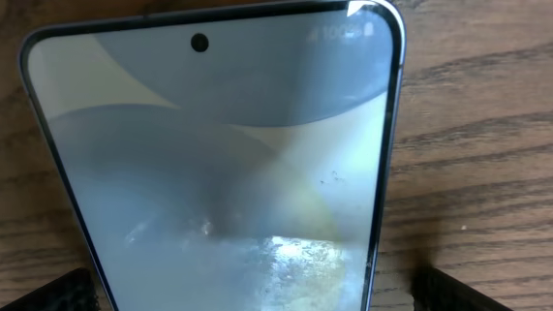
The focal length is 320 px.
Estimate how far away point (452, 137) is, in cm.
7.4
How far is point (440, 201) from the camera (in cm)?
8.2
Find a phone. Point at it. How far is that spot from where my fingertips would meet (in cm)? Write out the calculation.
Where the fingertips would meet: pixel (241, 286), depth ≈ 9.5 cm
Phone: pixel (215, 110), depth ≈ 6.4 cm
Forward = object depth - fingertip depth = 6.4 - 9.5 = -3.1 cm
Right of the fingertips ≈ -0.5 cm
Down from the fingertips ≈ -4.7 cm
Straight-line distance = sqrt(forward^2 + right^2 + down^2) = sqrt((-3.1)^2 + (-0.5)^2 + (-4.7)^2) = 5.7 cm
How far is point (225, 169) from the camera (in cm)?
7.0
